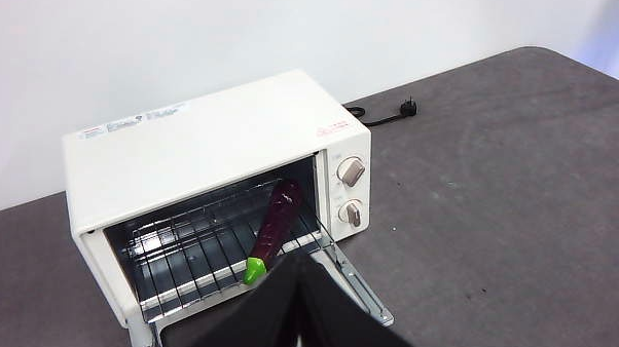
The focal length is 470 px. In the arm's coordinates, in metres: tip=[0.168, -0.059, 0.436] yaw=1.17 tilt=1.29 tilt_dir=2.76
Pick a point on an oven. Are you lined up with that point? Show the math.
Oven: at (219, 185)
Where the gripper would land if lowered vertically: below the picture
Offset right in the picture ≈ -0.107 m
Offset up in the picture ≈ 0.330 m
Picture right, in the arm's axes = (cos(yaw), sin(yaw)) = (cos(1.17), sin(1.17)) = (0.390, 0.921)
Picture up, in the arm's axes = (-sin(yaw), cos(yaw)) = (-0.921, 0.390)
Move = offset right × picture right + offset up × picture up = -0.107 × (0.390, 0.921) + 0.330 × (-0.921, 0.390) = (-0.346, 0.030) m
Goal = tip + move = (0.168, -0.059) + (-0.346, 0.030) = (-0.178, -0.029) m
Distance to move = √((-0.346)² + 0.030²) = 0.347 m
Lined up (within 0.02 m)? 0.347 ≥ 0.02, so no
